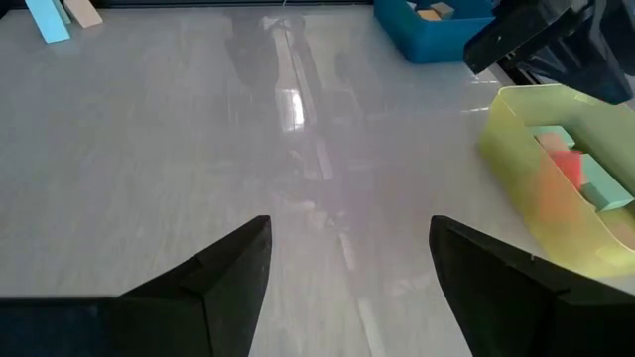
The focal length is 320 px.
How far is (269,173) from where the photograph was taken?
32.5cm

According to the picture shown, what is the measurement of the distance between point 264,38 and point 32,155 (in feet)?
1.067

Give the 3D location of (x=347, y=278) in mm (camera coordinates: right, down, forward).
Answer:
(26, 81, 261)

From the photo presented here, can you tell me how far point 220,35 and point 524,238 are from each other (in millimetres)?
471

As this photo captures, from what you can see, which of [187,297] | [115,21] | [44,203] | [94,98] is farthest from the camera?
[115,21]

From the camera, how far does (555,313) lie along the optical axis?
5.6 centimetres

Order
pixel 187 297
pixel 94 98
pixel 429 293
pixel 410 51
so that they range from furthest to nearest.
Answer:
pixel 410 51, pixel 94 98, pixel 429 293, pixel 187 297

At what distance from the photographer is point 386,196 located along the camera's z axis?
31.4 centimetres

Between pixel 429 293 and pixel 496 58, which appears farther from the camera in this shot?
pixel 429 293

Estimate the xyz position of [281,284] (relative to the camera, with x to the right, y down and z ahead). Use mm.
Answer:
(-27, 84, 255)

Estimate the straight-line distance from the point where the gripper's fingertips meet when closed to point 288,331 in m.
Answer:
0.158

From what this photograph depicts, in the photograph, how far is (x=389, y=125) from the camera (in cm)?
37.9

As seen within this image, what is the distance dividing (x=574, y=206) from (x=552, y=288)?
248 mm

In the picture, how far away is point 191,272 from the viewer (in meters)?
0.067

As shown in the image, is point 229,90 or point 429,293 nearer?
point 429,293

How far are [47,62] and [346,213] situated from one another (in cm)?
43.6

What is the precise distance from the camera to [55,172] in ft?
1.015

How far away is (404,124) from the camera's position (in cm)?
38.2

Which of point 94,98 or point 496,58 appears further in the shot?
point 94,98

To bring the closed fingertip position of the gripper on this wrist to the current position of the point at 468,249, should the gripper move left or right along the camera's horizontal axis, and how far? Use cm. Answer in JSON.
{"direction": "right", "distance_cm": 2.9}

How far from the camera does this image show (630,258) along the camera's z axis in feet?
0.727

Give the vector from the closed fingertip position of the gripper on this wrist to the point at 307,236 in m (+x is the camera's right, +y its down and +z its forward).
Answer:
(-0.018, 0.033, 0.174)

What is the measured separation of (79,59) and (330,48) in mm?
343

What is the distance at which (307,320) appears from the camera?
0.239 m

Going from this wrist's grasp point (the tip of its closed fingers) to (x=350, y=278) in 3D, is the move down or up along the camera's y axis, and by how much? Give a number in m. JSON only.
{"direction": "down", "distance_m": 0.063}

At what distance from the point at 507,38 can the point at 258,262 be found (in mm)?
193

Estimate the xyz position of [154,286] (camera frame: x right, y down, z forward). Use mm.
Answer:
(-31, 21, 62)
